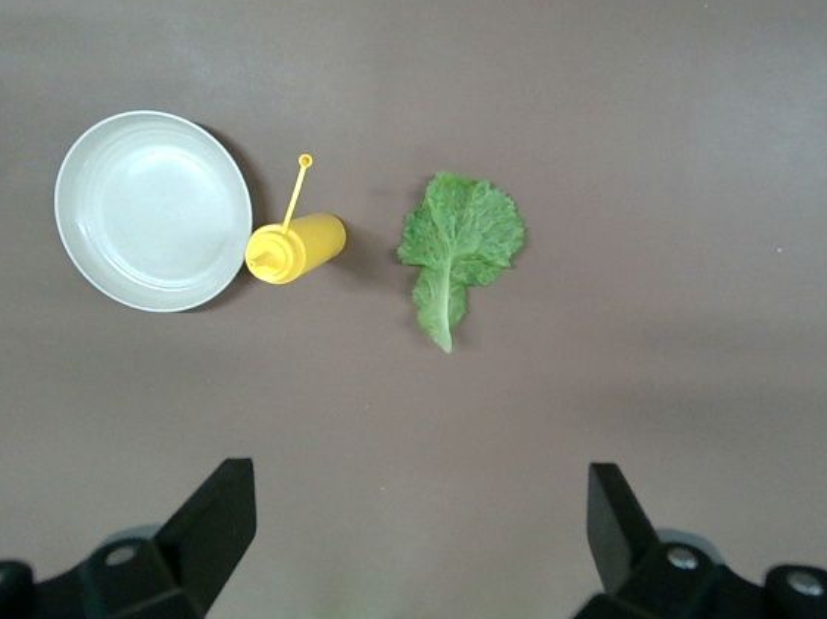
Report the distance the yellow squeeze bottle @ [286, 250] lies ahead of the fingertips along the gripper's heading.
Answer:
27.8cm.
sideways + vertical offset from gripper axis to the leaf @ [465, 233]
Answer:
Right by 1.6cm and up by 4.8cm.
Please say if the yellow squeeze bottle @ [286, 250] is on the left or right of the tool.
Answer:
Left.
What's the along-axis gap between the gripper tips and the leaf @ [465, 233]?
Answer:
40.4cm.
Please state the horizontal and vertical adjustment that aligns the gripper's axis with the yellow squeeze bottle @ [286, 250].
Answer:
Left by 12.3cm and up by 4.2cm.
